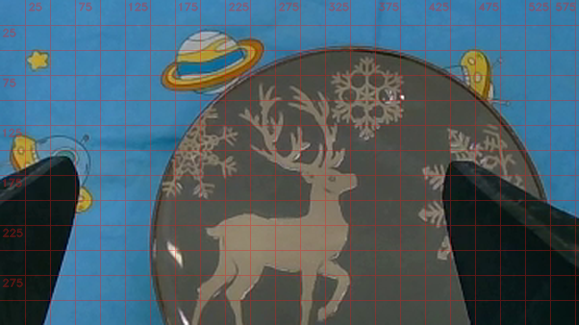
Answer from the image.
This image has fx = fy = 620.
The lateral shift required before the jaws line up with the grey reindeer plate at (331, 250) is 32 mm to the right.
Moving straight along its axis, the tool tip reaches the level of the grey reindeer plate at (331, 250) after 71 mm.
